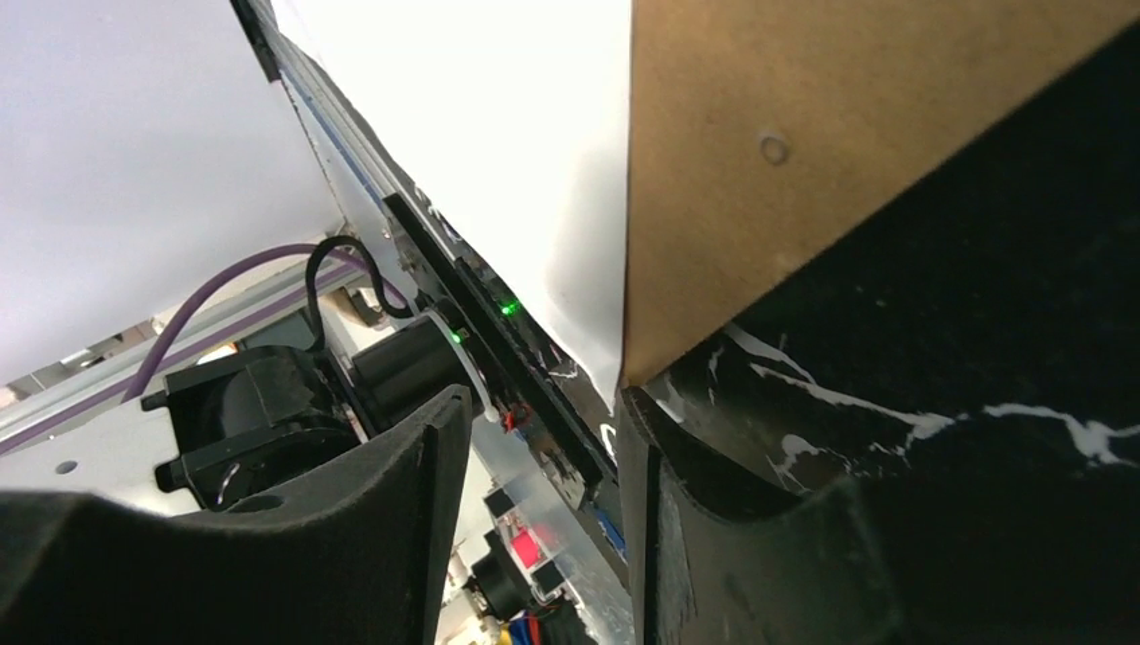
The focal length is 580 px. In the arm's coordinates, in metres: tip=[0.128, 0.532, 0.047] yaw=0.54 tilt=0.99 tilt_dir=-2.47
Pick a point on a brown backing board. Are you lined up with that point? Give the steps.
Brown backing board: pixel (865, 83)
Going straight down, the gripper lands at: (603, 359)
Gap right in the picture ≈ 0.035 m
Gap up in the picture ≈ 0.101 m
Picture right, in the arm's axes = (cos(yaw), sin(yaw)) = (cos(0.54), sin(0.54)) = (0.858, 0.514)
Picture up, in the arm's axes = (-sin(yaw), cos(yaw)) = (-0.514, 0.858)
Move = gap right × picture right + gap up × picture up = 0.035 × (0.858, 0.514) + 0.101 × (-0.514, 0.858) = (-0.022, 0.105) m
Target = tip + move = (0.128, 0.532) + (-0.022, 0.105) = (0.106, 0.637) m
Length of the move = √((-0.022)² + 0.105²) = 0.107 m
Lined up (within 0.02 m)? 0.107 ≥ 0.02, so no
